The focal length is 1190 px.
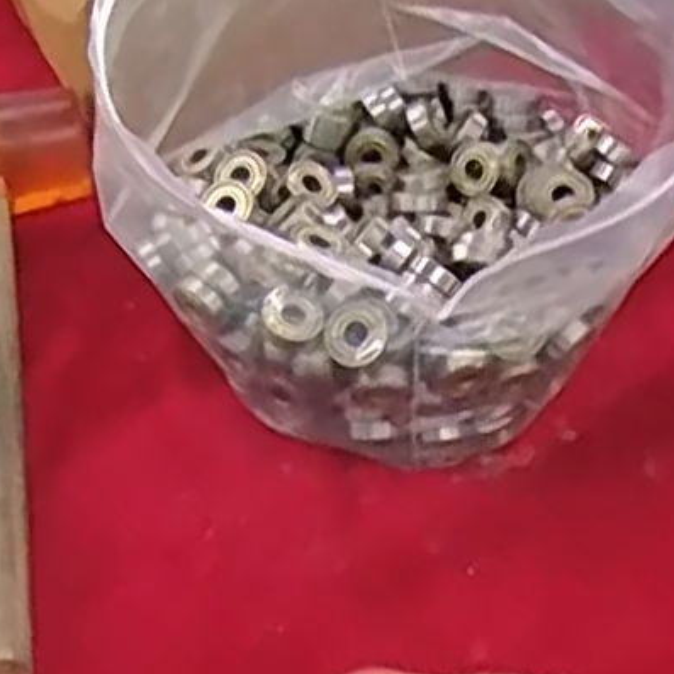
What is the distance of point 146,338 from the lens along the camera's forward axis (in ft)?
1.630

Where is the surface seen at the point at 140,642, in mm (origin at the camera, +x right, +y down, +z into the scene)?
(-66, 102, 402)

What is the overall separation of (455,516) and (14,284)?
0.202 meters

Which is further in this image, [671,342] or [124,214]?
[671,342]

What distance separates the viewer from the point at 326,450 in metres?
0.455

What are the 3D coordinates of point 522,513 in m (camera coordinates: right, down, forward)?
(0.065, 0.062, 0.436)

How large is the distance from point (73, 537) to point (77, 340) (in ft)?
0.324

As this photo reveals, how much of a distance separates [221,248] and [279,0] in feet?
0.304

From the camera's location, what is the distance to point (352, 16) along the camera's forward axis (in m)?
0.456

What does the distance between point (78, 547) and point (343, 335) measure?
12.4 cm

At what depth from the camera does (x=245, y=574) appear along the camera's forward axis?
41.8 centimetres

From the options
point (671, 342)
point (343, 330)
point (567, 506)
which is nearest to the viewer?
point (343, 330)

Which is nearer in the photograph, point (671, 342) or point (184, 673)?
point (184, 673)

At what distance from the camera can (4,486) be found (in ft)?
1.334

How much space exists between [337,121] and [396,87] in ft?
0.090

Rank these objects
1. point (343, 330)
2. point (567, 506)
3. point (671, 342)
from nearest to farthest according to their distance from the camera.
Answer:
point (343, 330), point (567, 506), point (671, 342)

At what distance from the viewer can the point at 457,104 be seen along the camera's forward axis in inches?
19.80

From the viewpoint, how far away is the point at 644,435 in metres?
0.455

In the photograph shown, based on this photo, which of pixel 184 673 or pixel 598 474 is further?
pixel 598 474

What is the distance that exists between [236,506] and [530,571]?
0.105 m

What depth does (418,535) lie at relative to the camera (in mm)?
431

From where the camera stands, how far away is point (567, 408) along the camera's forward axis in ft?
1.529

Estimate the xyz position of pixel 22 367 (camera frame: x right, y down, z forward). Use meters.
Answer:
(-0.126, 0.012, 0.474)
